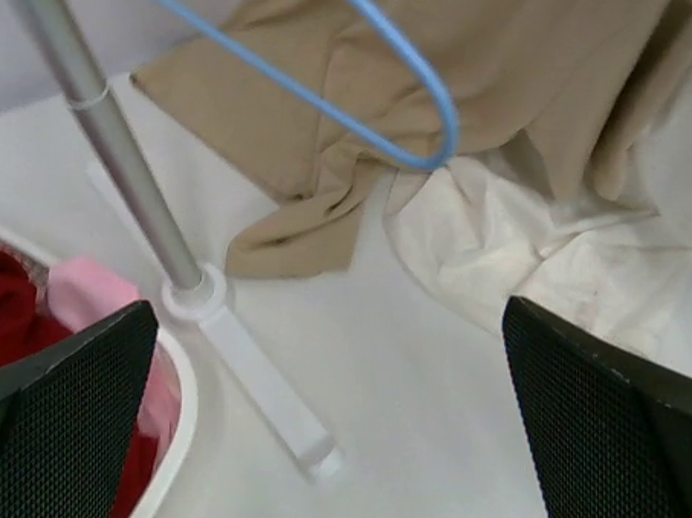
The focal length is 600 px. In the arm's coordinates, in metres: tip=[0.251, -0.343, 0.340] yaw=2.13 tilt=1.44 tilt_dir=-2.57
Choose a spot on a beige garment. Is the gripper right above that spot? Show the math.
Beige garment: pixel (533, 16)
Going straight down, the gripper lands at: (372, 507)
Error right in the image ≈ 0.130 m
Error up in the image ≈ 0.289 m
Image right, in the arm's axes = (cos(yaw), sin(yaw)) = (cos(2.13), sin(2.13)) = (-0.531, 0.848)
Image up, in the arm's axes = (-sin(yaw), cos(yaw)) = (-0.848, -0.531)
Move = error right × image right + error up × image up = 0.130 × (-0.531, 0.848) + 0.289 × (-0.848, -0.531) = (-0.314, -0.043) m
Goal = tip + move = (0.251, -0.343) + (-0.314, -0.043) = (-0.063, -0.386) m
Distance to move = √((-0.314)² + (-0.043)²) = 0.317 m
Lined up (within 0.02 m)? 0.317 ≥ 0.02, so no
